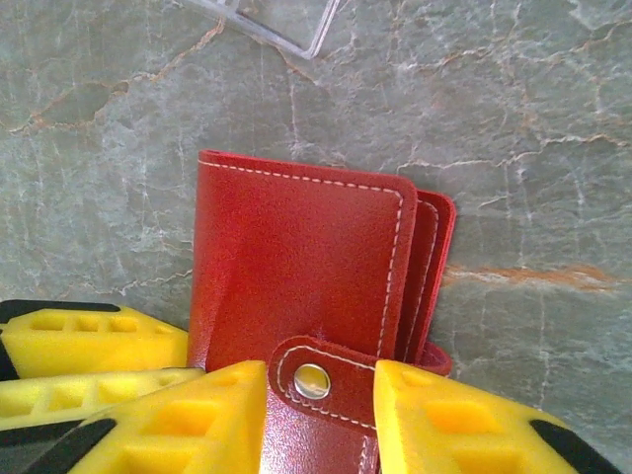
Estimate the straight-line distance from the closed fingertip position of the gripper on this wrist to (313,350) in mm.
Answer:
8

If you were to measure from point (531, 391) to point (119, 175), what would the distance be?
167mm

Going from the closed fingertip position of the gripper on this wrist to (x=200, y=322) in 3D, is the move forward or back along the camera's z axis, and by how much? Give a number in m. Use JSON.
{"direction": "forward", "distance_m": 0.031}

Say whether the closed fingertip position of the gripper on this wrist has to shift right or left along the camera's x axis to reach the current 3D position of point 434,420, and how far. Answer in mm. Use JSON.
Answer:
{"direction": "right", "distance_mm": 21}

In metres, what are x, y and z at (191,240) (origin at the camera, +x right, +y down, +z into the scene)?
(-0.049, 0.003, 0.148)

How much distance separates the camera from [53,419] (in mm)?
95

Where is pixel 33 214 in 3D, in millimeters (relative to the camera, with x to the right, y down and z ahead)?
(-150, -10, 200)

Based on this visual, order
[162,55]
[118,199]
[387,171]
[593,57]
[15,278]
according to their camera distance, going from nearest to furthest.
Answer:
1. [593,57]
2. [387,171]
3. [162,55]
4. [118,199]
5. [15,278]

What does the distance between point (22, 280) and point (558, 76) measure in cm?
26.2

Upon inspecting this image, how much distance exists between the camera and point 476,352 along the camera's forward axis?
10.3 cm

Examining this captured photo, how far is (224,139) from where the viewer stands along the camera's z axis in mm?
134

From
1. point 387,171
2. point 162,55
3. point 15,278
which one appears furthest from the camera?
point 15,278

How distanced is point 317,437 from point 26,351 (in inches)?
3.89

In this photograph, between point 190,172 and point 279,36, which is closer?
point 279,36

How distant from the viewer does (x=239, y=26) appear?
12.6cm

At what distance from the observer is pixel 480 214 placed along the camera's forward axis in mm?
98

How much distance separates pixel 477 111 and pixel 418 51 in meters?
0.02

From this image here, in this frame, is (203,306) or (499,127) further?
(203,306)

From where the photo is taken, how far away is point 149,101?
150mm

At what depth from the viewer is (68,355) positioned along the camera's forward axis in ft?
0.43

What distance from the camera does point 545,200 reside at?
91 millimetres

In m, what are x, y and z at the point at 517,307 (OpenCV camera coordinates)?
(0.050, 0.019, 0.097)

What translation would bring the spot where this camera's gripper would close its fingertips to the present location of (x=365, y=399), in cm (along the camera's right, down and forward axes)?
(1.1, 0.6, 0.2)

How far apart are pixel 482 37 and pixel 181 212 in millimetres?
115

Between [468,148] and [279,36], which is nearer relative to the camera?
[468,148]

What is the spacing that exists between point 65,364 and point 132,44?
121 mm

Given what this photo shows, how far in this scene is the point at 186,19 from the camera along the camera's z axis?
0.447 feet
